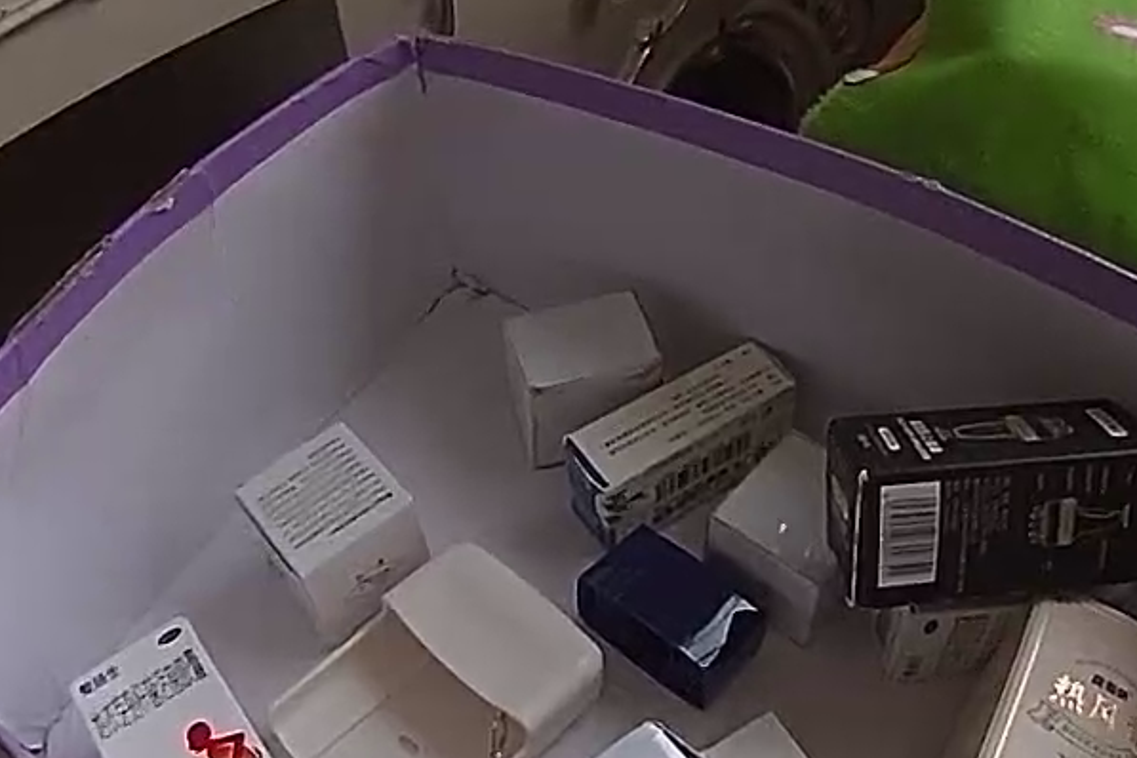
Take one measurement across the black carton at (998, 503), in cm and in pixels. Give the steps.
True span ≈ 5.0 cm
Edges: (992, 406), (1005, 606)
Span in pixels = √((1005 − 992)² + (606 − 406)²) = 200 px
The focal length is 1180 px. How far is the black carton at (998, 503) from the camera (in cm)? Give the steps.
Depth = focal length × true span / span in pixels = 1180 × 5.0 / 200 = 29.5 cm
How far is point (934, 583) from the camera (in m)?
0.282
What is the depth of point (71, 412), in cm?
30.2
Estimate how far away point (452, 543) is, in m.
0.371
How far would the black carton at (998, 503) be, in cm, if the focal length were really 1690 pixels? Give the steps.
Depth = focal length × true span / span in pixels = 1690 × 5.0 / 200 = 42.2 cm
